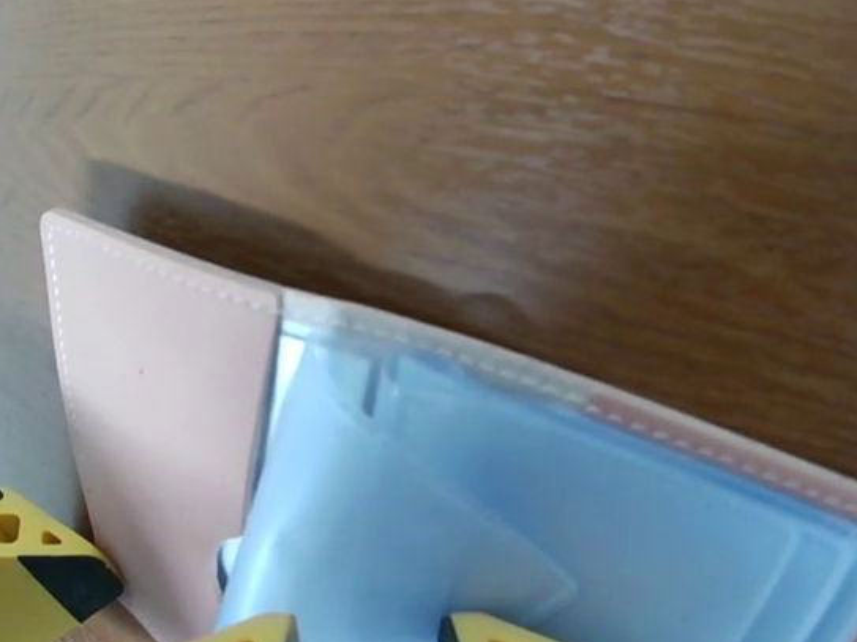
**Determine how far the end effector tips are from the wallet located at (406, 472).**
2.4 centimeters

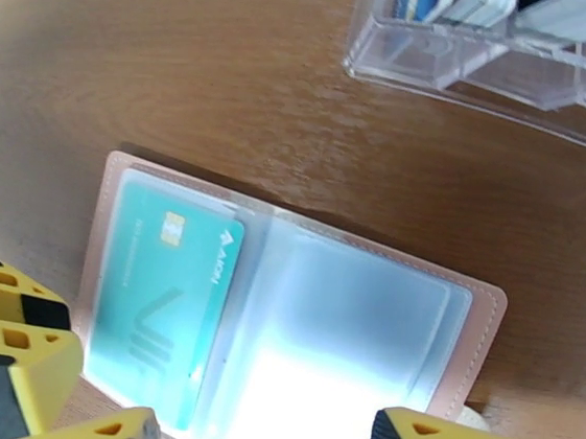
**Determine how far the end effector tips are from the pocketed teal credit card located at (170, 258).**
8.5 centimeters

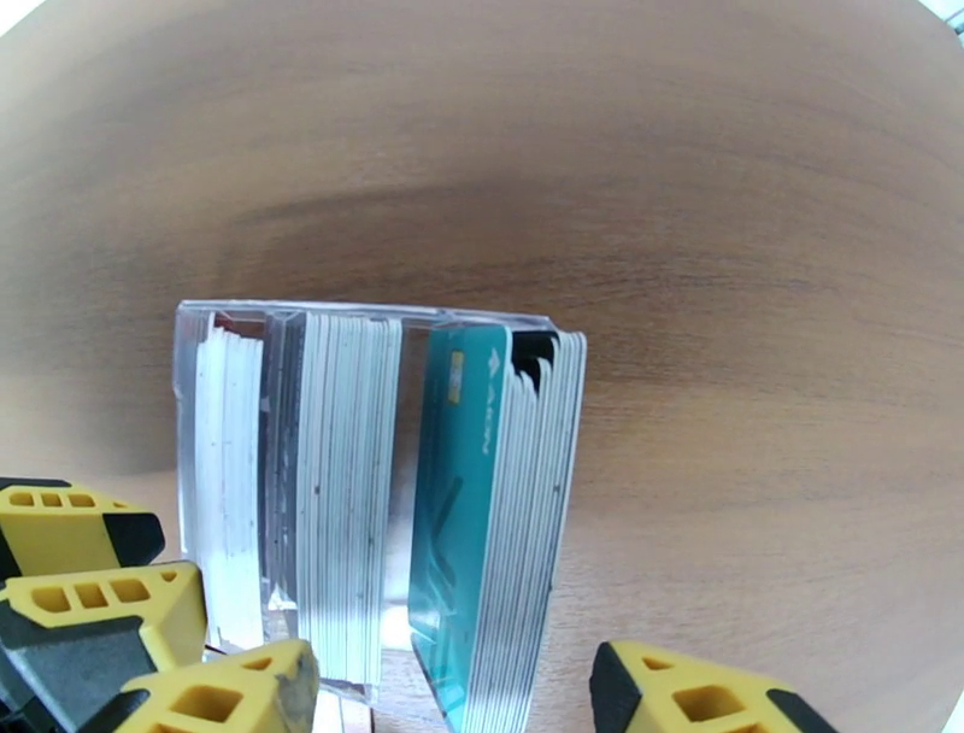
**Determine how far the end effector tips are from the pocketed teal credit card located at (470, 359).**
5.9 centimeters

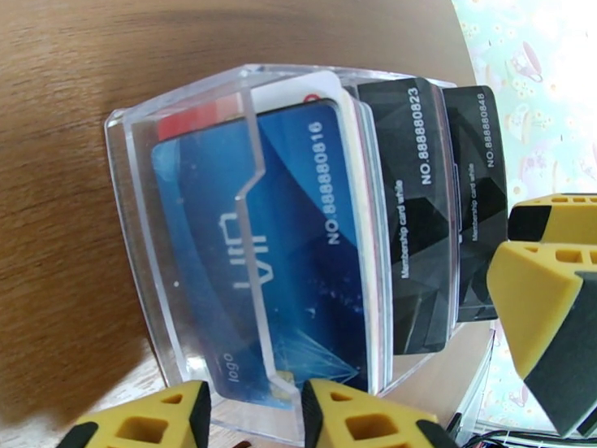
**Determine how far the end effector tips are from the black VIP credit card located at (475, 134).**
10.8 centimeters

